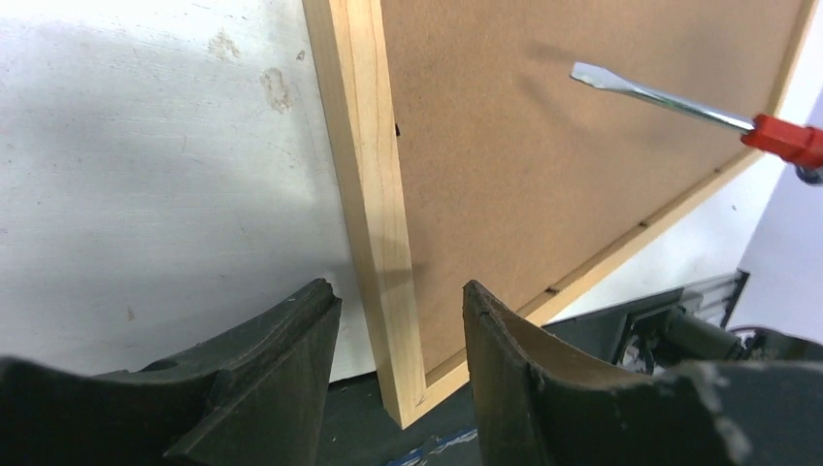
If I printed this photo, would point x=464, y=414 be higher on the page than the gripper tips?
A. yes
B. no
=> B
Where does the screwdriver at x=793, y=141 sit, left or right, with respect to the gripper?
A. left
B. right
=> B
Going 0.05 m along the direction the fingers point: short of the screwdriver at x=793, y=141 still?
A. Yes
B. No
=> B
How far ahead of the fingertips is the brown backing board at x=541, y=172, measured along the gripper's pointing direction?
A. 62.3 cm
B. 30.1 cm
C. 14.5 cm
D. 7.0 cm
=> D
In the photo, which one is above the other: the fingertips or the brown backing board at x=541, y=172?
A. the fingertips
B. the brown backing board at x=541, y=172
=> B
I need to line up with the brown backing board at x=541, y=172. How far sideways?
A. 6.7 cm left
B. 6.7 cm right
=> B
